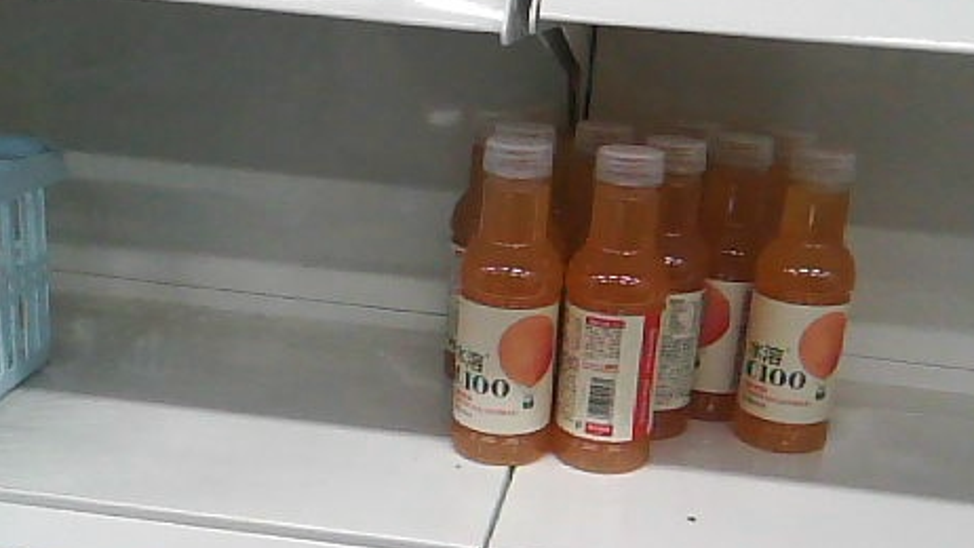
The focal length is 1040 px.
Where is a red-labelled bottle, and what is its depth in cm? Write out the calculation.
Location: (684, 245)
Endpoints: (676, 135), (681, 430)
Span in pixels = √((681 − 676)² + (430 − 135)²) = 295 px
True span ≈ 19.6 cm
Depth = focal length × true span ÷ span in pixels = 1040 × 19.6 ÷ 295 = 69.1 cm
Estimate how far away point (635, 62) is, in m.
0.784
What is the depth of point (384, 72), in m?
0.811
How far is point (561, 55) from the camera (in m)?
0.769
